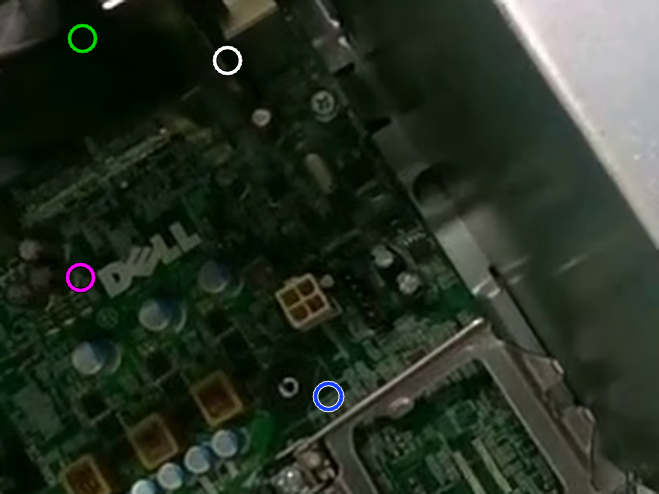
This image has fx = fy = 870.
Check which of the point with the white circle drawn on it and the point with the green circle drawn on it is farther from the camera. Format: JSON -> {"result": "point with the white circle drawn on it"}
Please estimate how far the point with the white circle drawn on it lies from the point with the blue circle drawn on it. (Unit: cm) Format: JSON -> {"result_cm": 8.2}
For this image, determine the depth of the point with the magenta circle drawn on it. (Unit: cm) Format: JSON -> {"result_cm": 22.9}
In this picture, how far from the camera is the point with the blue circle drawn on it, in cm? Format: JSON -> {"result_cm": 21.4}
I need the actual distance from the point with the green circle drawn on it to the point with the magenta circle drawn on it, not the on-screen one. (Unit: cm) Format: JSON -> {"result_cm": 7.8}
